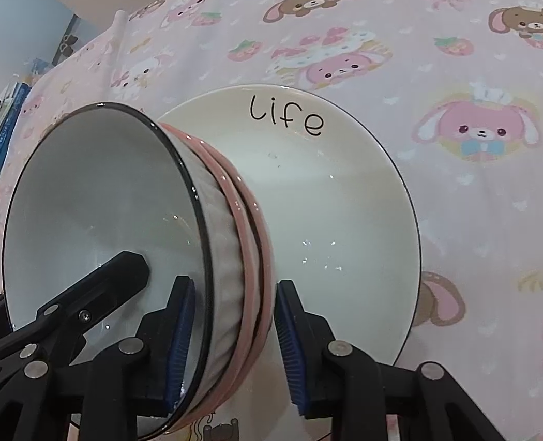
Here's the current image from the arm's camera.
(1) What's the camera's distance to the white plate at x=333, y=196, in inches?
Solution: I'd estimate 5.8in.
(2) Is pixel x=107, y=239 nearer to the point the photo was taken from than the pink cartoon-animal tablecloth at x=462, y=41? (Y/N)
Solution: Y
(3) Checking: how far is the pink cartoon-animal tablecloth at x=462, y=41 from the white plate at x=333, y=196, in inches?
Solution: Close to 6.6in.
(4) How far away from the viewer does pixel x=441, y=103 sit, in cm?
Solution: It's about 17.3cm away.
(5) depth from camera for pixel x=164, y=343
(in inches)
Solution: Estimated at 3.1in.
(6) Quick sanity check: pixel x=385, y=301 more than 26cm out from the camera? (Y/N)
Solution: N
